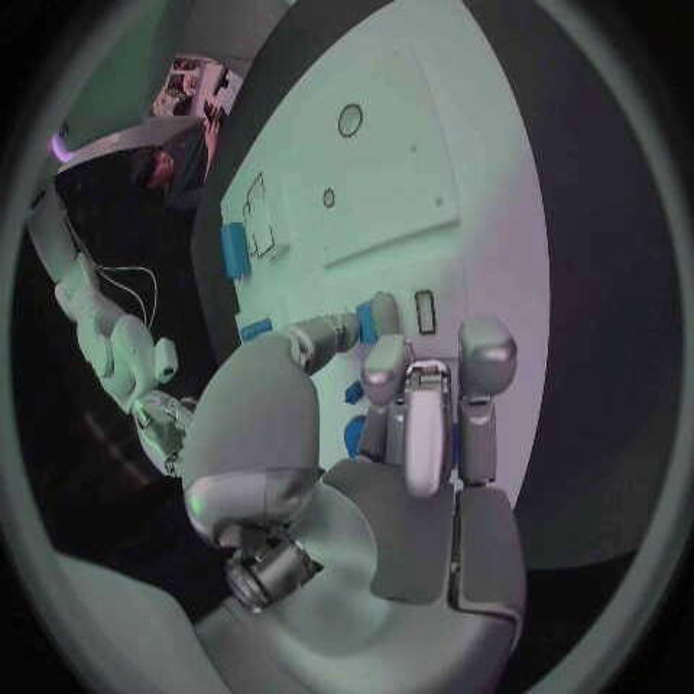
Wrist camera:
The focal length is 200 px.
**Question:** Would you say point column 321, row 168 lies more than 6.6 centimetres from where the camera is? Reply YES or NO.
**Answer:** YES

**Question:** From where the camera is, is point column 327, row 164 the more distant one compared to point column 249, row 265? Reply YES or NO.
**Answer:** NO

**Question:** Which is the more distant of point column 402, row 133 and point column 295, row 308?
**Answer:** point column 295, row 308

**Question:** Between point column 402, row 133 and point column 369, row 193, how far is it? Round it.
**Answer:** 4 centimetres

**Question:** From this vantage point, how far off is point column 369, row 193? Round it.
**Answer:** 12 centimetres

**Question:** Range to point column 340, row 178? Round it.
**Answer:** 13 centimetres

**Question:** Let me check the distance from point column 340, row 178 to point column 295, row 308. Round it.
**Answer:** 12 centimetres

